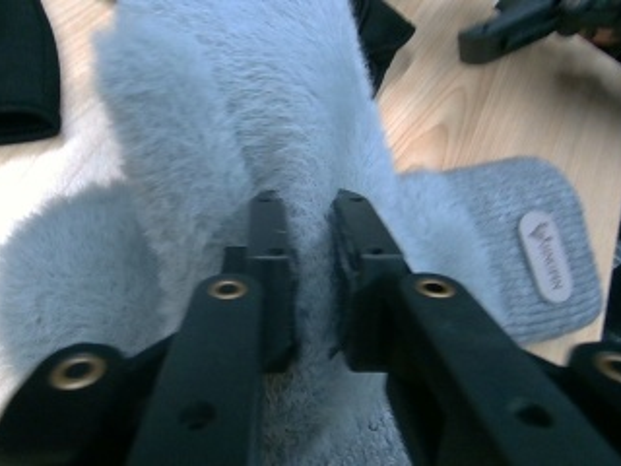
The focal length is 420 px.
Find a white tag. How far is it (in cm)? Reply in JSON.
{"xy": [538, 228], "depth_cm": 17.1}
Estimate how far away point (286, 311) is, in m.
0.08
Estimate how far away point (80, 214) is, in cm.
15.9
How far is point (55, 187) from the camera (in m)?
0.16
